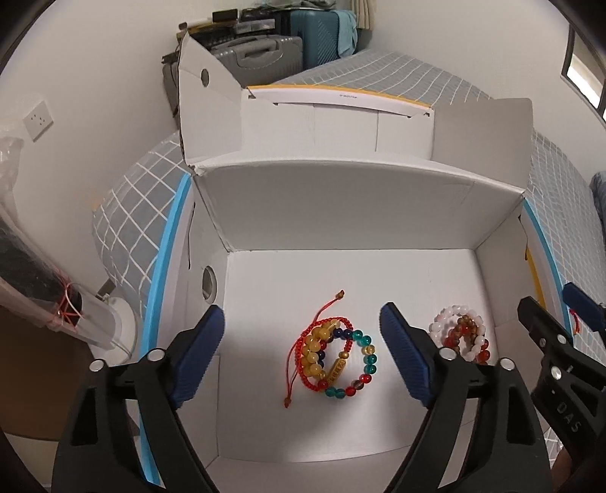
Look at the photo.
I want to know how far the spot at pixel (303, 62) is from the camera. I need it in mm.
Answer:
672 millimetres
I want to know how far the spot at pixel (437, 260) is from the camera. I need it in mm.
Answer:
254 millimetres
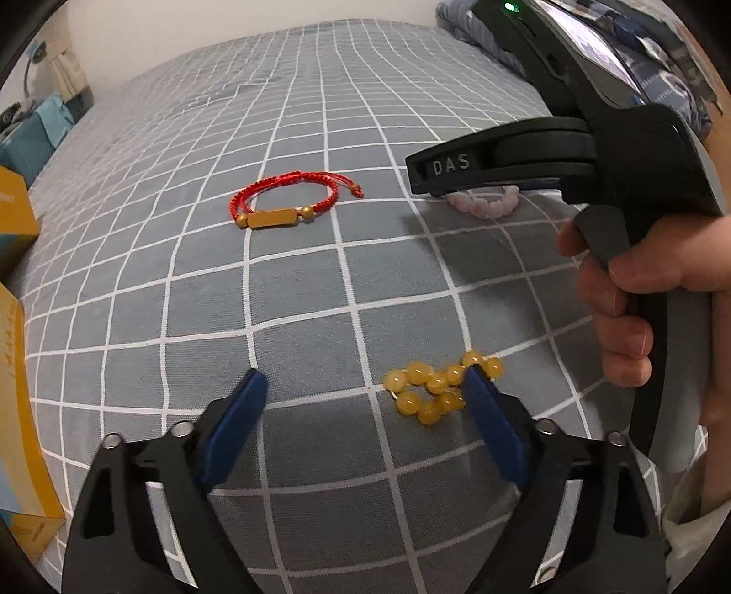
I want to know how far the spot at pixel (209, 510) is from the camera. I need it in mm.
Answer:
41 millimetres
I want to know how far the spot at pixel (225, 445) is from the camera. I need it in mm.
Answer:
70 millimetres
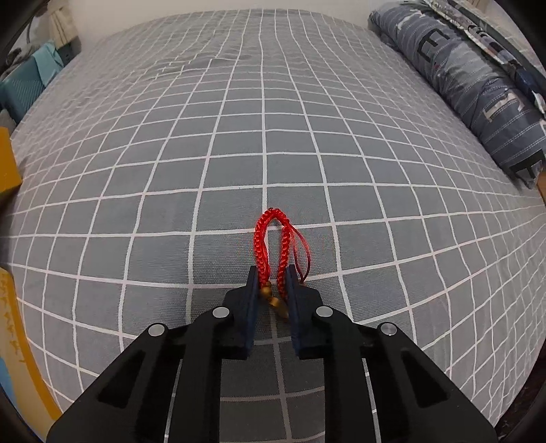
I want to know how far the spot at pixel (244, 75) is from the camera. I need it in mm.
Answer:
275 millimetres
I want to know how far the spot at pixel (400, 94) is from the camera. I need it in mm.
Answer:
329 millimetres
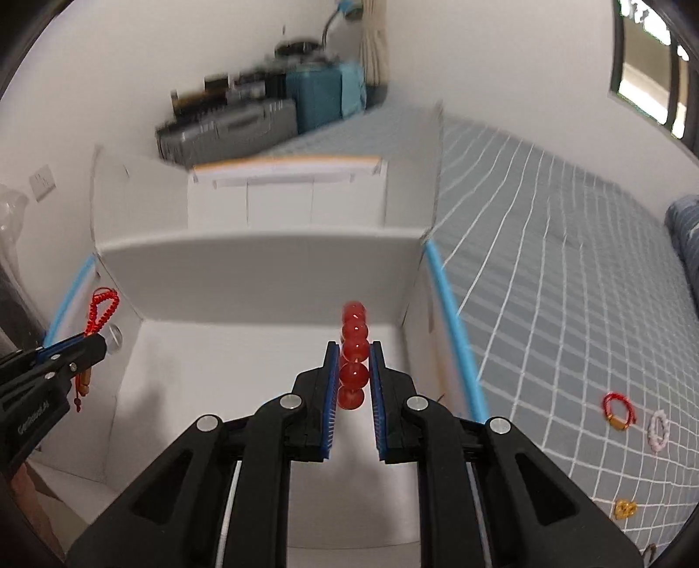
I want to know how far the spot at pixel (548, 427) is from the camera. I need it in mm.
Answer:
197 millimetres
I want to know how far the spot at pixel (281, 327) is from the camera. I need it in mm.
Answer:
278 millimetres
